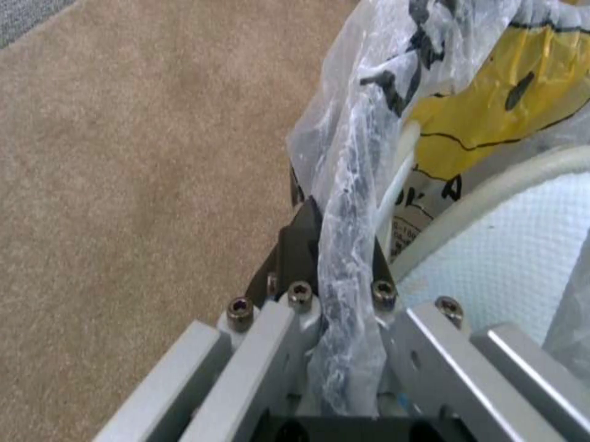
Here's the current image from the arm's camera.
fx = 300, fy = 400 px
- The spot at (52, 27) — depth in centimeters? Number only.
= 45.9
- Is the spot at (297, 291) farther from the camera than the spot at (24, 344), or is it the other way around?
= spot at (24, 344)
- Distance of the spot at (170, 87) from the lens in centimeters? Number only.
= 49.1
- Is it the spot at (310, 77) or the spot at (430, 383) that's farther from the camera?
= spot at (310, 77)
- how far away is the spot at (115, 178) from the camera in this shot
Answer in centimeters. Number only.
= 40.1
